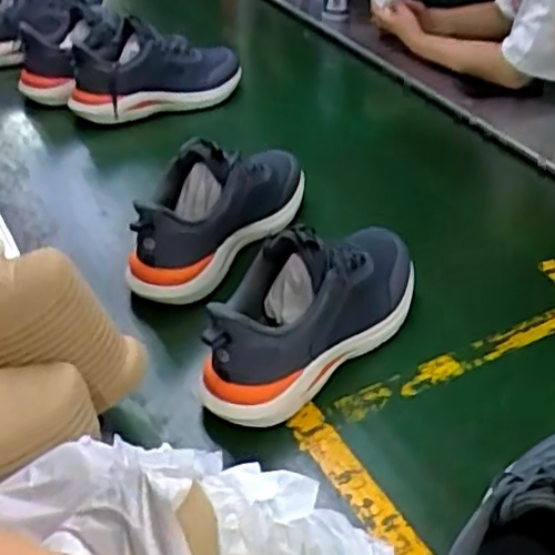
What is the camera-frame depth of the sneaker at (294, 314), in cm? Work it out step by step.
Opposite edges: (201, 402), (403, 241)
True size across the view ≈ 28.5 cm
Apparent size = √((403 - 201)² + (402 - 241)²) = 258 px
Focal length ≈ 740 px
Distance from the camera = focal length × true size / apparent size = 740 × 28.5 / 258 = 81.7 cm
